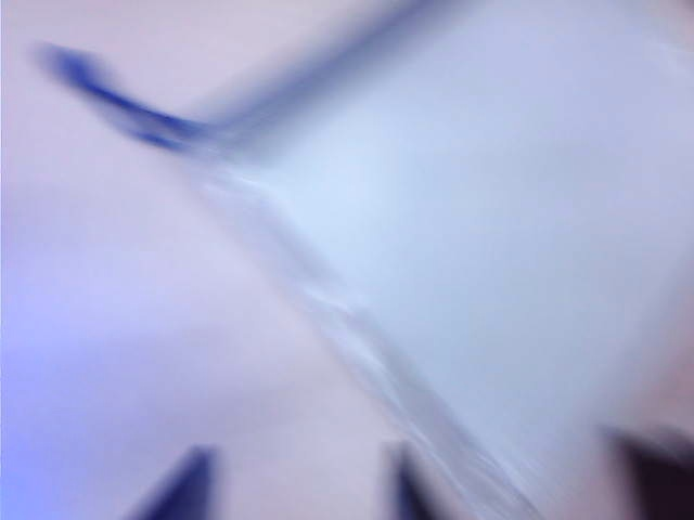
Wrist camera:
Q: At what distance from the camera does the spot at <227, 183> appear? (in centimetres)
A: 24.1 centimetres
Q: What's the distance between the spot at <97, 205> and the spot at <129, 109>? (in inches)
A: 1.9 inches
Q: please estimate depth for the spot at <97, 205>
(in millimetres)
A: 225 millimetres
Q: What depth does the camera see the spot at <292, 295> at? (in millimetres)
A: 237 millimetres
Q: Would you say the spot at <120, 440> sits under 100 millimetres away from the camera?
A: No
